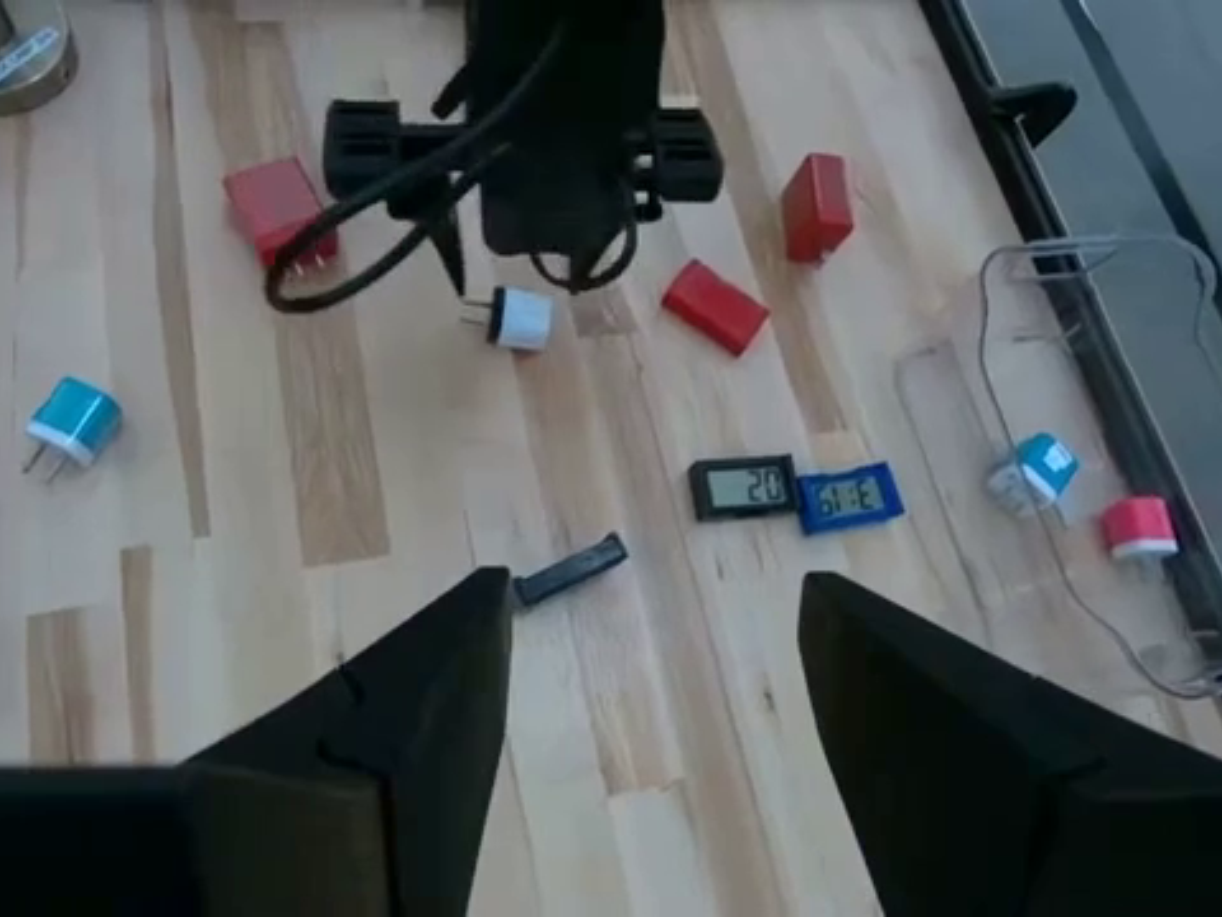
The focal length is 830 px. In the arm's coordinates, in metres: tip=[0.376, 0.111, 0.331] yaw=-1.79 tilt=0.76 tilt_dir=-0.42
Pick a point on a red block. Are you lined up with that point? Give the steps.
Red block: pixel (716, 304)
Going straight down, the gripper lands at: (479, 744)
Gap right in the picture ≈ 0.135 m
Gap up in the picture ≈ 0.266 m
Picture right, in the arm's axes = (cos(yaw), sin(yaw)) = (cos(-1.79), sin(-1.79)) = (-0.217, -0.976)
Picture up, in the arm's axes = (-sin(yaw), cos(yaw)) = (0.976, -0.217)
Move = gap right × picture right + gap up × picture up = 0.135 × (-0.217, -0.976) + 0.266 × (0.976, -0.217) = (0.230, -0.189) m
Target = tip + move = (0.376, 0.111) + (0.230, -0.189) = (0.606, -0.078) m
Length of the move = √(0.230² + (-0.189)²) = 0.298 m
Lined up (within 0.02 m)? 0.298 ≥ 0.02, so no
